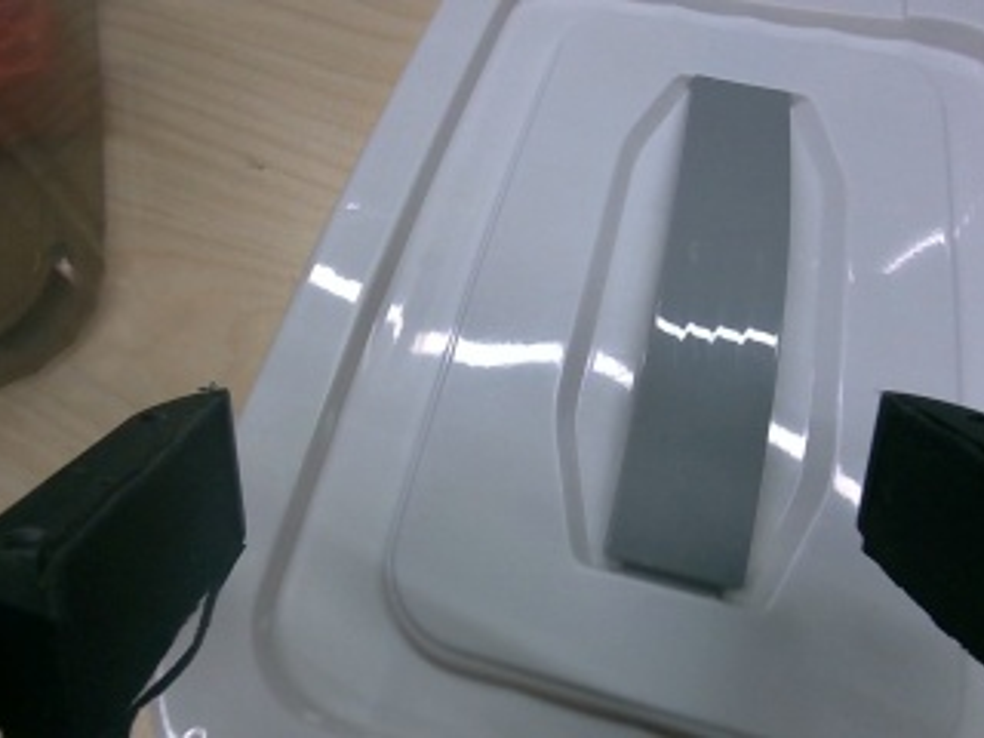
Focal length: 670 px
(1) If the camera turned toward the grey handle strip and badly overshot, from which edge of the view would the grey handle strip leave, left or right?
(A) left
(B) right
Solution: A
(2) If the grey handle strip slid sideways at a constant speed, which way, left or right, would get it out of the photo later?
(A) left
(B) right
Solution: A
